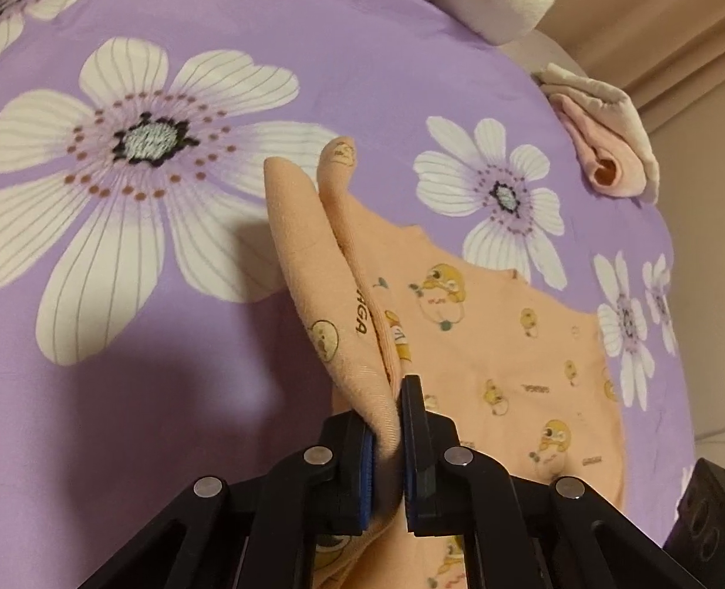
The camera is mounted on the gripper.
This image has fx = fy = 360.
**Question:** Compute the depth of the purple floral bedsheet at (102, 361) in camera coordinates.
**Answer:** Roughly 4.8 in.

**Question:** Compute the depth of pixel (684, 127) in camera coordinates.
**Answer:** Roughly 37.0 in.

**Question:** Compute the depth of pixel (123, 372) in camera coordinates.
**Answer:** Roughly 4.9 in.

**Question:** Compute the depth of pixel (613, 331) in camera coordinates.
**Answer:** Roughly 15.2 in.

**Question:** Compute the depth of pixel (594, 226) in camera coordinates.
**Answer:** Roughly 18.0 in.

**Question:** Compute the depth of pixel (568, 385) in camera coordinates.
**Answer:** Roughly 10.7 in.

